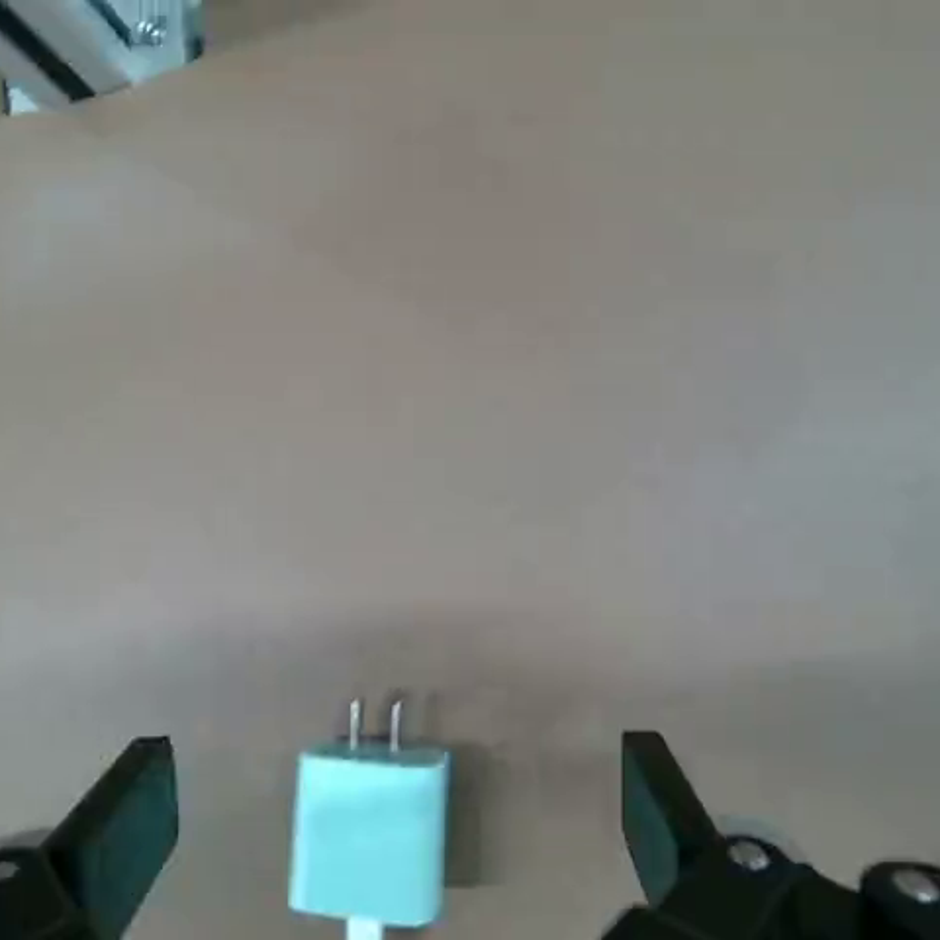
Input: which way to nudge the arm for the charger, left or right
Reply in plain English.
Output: Left for the charger.
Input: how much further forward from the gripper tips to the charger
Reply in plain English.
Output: Something like 5.2 cm.
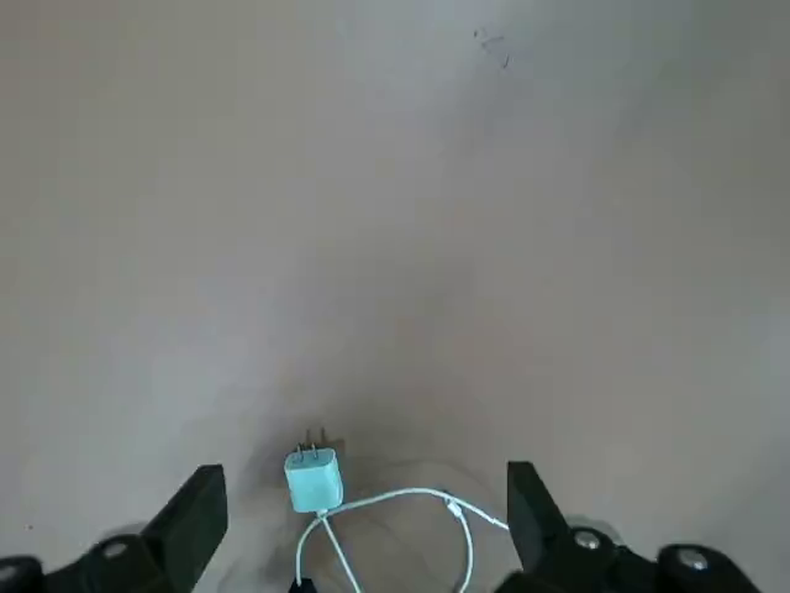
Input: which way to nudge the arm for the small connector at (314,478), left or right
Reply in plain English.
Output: Left for the small connector at (314,478).
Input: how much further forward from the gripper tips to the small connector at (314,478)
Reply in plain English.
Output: Something like 22.6 cm.
